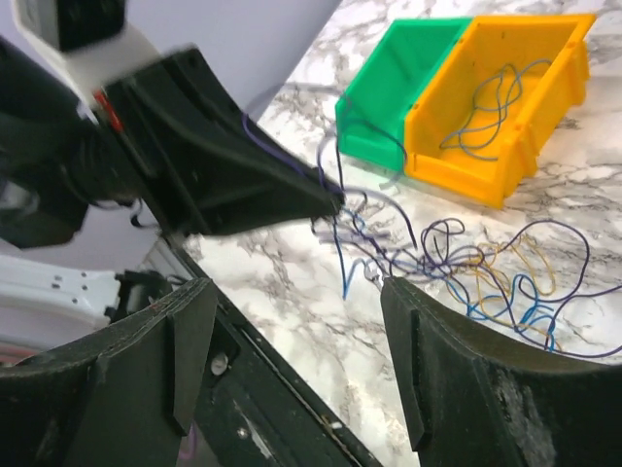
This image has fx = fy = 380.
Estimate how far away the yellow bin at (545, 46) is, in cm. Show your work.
Physical size ≈ 13.0 cm
Edges: (447, 59), (553, 130)
Size in the image = √((553 − 447)² + (130 − 59)²) = 128 px
Depth = focal length × physical size / size in the image = 380 × 13.0 / 128 = 38.6 cm
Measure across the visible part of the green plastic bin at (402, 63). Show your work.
Physical size ≈ 18.4 cm
Edges: (358, 158), (424, 19)
Size in the image = √((424 − 358)² + (158 − 19)²) = 154 px
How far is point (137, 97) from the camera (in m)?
0.190
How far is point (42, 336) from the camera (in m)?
0.710
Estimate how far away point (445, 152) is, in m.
0.448
